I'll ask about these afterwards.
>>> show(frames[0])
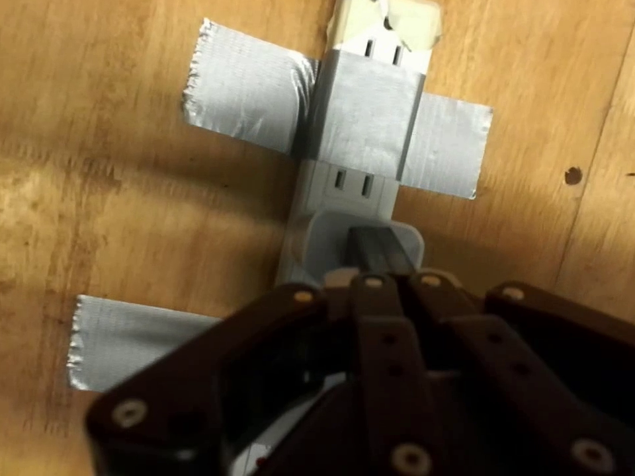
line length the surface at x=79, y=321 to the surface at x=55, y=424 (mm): 54
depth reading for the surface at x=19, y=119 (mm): 218
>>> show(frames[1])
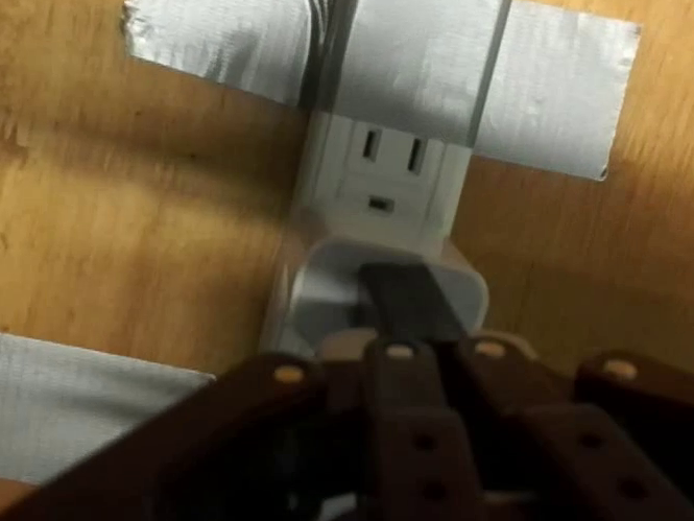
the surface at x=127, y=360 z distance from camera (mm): 237
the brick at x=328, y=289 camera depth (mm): 177
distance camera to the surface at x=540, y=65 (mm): 241
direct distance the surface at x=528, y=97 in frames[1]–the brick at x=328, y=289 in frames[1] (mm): 105
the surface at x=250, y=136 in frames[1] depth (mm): 234
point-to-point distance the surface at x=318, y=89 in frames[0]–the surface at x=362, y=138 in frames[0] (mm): 31
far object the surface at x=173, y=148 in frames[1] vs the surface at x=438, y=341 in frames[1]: surface at x=173, y=148 in frames[1]
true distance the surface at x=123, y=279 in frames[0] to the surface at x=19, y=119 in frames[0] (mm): 88
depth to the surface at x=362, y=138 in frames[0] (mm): 215
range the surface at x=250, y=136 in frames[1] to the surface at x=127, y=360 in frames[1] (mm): 81
